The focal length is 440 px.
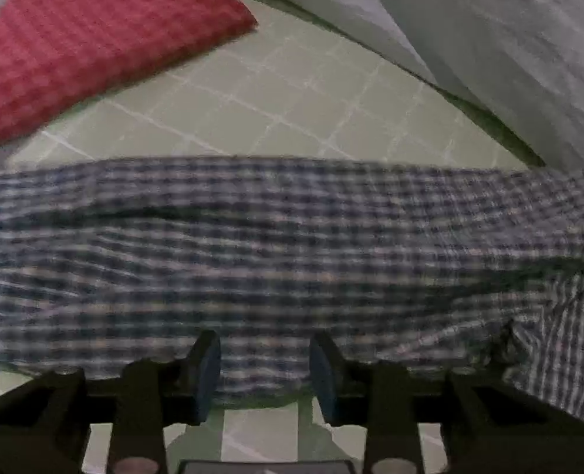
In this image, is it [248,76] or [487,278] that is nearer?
[487,278]

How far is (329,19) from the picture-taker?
1.112ft

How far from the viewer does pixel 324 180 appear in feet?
0.871

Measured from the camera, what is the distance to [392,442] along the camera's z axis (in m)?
0.068

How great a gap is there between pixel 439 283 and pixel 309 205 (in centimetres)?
8.7

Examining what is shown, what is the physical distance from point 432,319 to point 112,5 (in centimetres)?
32.7

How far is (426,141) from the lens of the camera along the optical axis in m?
0.302

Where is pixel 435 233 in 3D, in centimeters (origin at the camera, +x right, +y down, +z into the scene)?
(8.9, -0.2, 26.1)

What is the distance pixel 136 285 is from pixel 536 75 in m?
0.323

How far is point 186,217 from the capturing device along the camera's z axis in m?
0.237

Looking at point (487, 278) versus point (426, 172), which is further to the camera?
point (426, 172)

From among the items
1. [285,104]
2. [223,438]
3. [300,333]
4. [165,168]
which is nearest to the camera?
[223,438]

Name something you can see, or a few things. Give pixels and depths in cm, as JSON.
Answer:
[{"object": "pale green gridded mat", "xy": [295, 93], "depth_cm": 30.5}, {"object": "folded red checked cloth", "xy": [71, 41], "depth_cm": 26.5}, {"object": "green squared mat", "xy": [265, 93], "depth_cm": 30.0}, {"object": "blue checked shirt", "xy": [206, 246], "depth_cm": 23.1}]

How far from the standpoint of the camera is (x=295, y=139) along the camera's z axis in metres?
0.281

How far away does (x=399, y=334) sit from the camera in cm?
22.1

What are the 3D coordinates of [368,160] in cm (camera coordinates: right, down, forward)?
(5.1, -5.0, 28.2)

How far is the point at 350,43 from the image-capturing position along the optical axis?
1.142 feet

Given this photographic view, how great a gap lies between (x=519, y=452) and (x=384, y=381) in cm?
3.8
